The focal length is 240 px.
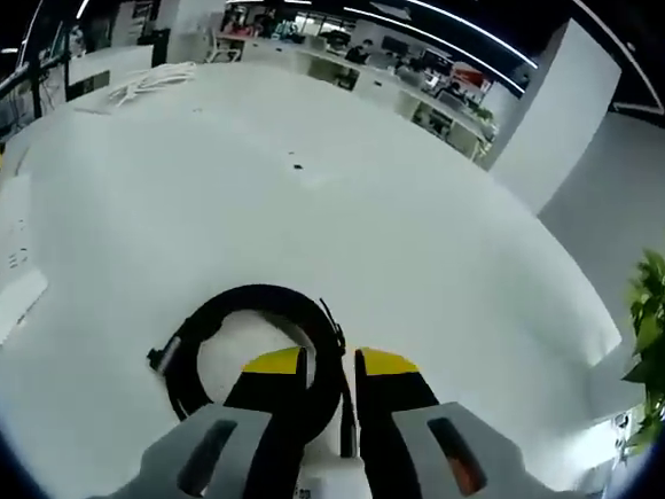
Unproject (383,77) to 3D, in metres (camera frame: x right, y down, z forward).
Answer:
(0.477, -1.587, 1.793)

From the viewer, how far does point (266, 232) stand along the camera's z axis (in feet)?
0.667

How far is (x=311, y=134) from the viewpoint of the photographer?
0.379 meters

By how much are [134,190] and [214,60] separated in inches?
126.27

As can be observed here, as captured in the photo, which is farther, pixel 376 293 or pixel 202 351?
pixel 376 293

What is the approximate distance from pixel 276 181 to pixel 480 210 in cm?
41.5

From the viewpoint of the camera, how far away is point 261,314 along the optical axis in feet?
0.499

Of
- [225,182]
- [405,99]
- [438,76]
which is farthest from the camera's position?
[438,76]

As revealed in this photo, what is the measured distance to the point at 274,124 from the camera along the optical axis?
364 mm

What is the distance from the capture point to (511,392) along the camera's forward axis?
0.540 ft

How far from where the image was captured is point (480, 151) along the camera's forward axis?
204.9 cm

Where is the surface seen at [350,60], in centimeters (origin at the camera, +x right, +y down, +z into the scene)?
(22.0, -226.2, 224.6)

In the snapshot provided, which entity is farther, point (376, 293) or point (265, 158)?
point (265, 158)

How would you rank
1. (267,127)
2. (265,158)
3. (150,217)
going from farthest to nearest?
(267,127), (265,158), (150,217)

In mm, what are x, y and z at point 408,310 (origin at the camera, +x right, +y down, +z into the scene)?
(66, 53, 199)

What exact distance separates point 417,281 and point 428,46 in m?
5.076

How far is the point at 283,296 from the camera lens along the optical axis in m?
0.136

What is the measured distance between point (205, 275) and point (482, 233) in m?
0.409

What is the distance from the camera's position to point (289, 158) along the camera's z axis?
29.9cm

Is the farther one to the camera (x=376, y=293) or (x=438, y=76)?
(x=438, y=76)

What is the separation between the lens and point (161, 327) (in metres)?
0.119

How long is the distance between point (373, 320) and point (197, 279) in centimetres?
13.4

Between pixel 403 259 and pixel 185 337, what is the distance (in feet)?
0.674
